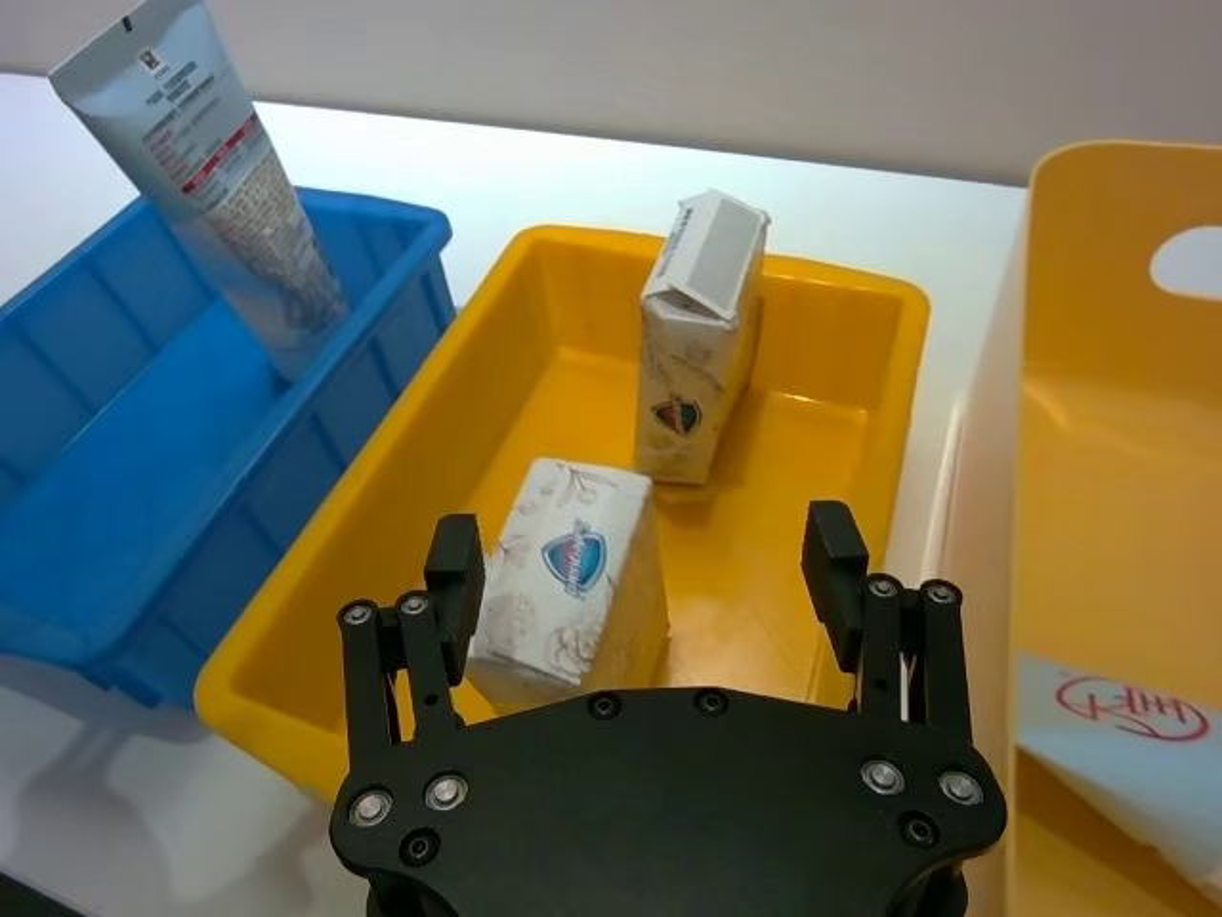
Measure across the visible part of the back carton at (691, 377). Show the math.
Real size ≈ 11.7 cm
Edges: (679, 485), (712, 192)
Apparent size = √((712 - 679)² + (485 - 192)²) = 295 px
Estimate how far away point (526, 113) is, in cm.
52.0
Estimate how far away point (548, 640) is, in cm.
17.3
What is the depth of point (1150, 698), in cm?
22.8
